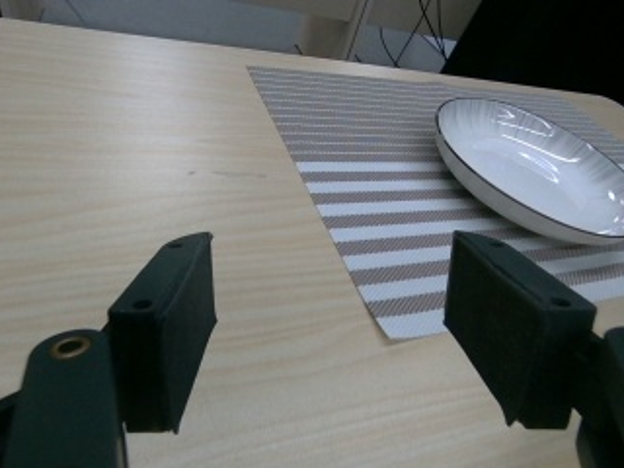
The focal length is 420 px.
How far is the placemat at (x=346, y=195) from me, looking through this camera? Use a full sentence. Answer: The distance from the camera to the placemat at (x=346, y=195) is 30.0 cm.
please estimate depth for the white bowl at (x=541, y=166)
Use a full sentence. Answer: The white bowl at (x=541, y=166) lies at roughly 40.5 cm from the camera.
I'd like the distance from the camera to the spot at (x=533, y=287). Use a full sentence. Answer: The camera is separated from the spot at (x=533, y=287) by 7.6 cm.
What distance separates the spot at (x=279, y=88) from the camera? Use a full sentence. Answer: From the viewpoint of this photo, the spot at (x=279, y=88) is 39.1 cm away.
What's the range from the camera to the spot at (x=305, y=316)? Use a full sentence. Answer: The estimated depth of the spot at (x=305, y=316) from the camera is 21.8 cm.
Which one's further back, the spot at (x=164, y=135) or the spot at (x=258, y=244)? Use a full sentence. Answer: Ranking the spot at (x=164, y=135) and the spot at (x=258, y=244) by depth, the farther comes out as the spot at (x=164, y=135).
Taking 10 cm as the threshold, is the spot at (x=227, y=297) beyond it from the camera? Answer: Yes.
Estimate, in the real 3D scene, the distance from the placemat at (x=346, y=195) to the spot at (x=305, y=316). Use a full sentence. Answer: The placemat at (x=346, y=195) and the spot at (x=305, y=316) are 11.1 cm apart.
